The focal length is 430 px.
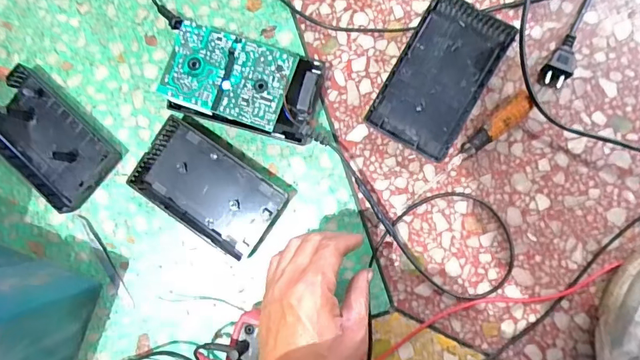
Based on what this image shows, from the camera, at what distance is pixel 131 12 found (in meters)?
0.483

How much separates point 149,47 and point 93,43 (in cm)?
6.6

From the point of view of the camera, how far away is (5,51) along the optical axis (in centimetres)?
50.2

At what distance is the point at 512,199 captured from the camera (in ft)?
1.428

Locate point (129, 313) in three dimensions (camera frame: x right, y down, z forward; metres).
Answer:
(-0.207, 0.144, 0.469)

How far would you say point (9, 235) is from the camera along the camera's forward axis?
48.3 centimetres

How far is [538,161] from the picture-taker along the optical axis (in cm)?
43.5

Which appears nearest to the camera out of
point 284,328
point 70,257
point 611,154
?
point 284,328

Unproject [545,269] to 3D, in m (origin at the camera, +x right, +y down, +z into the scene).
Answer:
(0.225, 0.089, 0.431)

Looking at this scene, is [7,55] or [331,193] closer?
[331,193]

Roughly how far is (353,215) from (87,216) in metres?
0.293

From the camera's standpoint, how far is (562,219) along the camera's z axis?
0.431 meters

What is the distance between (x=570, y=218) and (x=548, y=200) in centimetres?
2.8

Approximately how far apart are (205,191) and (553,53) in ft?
1.262

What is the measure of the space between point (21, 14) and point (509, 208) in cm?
58.6

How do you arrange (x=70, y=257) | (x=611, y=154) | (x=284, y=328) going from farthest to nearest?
(x=70, y=257)
(x=611, y=154)
(x=284, y=328)

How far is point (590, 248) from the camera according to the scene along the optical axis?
0.428m

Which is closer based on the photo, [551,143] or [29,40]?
[551,143]

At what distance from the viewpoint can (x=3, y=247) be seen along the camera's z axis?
469 mm

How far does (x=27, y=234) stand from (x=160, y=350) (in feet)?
0.657

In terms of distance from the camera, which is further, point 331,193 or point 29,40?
point 29,40

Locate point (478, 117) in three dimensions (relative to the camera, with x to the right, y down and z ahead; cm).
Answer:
(16.2, -6.4, 44.1)

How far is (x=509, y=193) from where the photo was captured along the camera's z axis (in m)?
0.435
